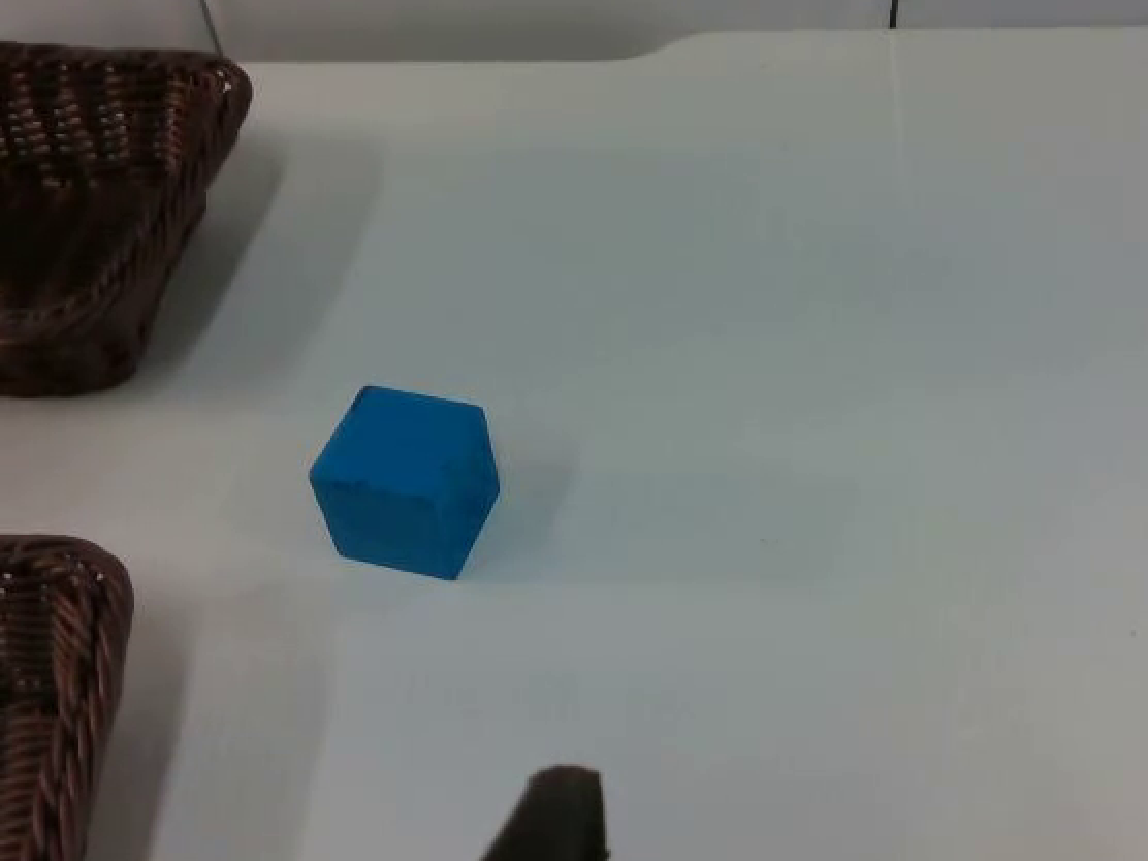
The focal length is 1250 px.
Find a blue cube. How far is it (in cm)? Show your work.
Location: (405, 484)
Edge pixels: (314, 463), (495, 499)
Span in the image = √((495 − 314)² + (499 − 463)²) = 185 px
Actual span ≈ 7.2 cm
Distance = focal length × actual span ÷ span in the image = 1250 × 7.2 ÷ 185 = 48.6 cm
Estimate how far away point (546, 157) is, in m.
0.65
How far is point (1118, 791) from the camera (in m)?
0.41
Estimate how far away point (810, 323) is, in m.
0.56
